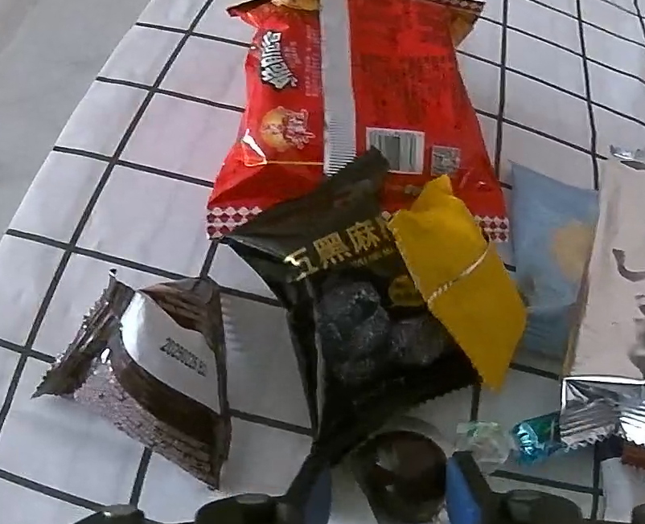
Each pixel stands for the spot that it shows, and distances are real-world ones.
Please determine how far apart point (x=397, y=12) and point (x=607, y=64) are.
approximately 0.155 metres
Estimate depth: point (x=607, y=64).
approximately 0.291 metres
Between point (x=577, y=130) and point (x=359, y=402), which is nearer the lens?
point (x=359, y=402)
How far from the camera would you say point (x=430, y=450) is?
approximately 0.153 metres
